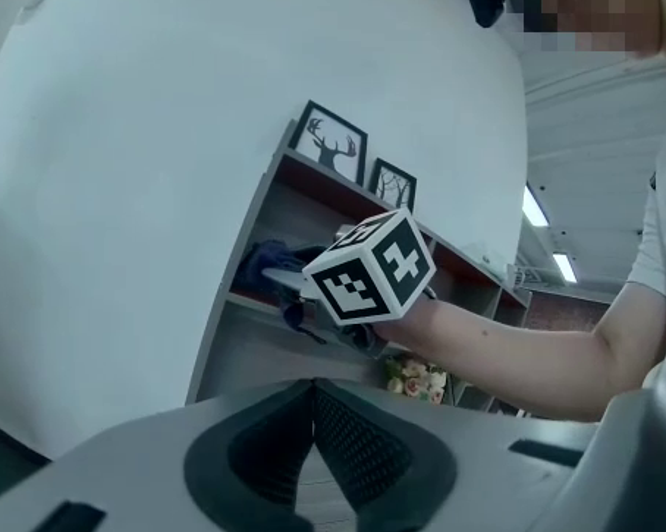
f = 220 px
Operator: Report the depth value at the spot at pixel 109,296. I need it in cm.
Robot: 30.4 cm.
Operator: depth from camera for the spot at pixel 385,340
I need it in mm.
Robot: 263 mm.
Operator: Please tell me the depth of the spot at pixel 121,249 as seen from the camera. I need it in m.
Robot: 0.310 m.
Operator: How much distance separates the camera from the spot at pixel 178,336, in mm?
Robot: 359 mm.
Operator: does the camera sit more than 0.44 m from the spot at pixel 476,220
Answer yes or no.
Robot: Yes.
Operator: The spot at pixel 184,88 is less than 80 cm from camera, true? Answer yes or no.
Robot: Yes.
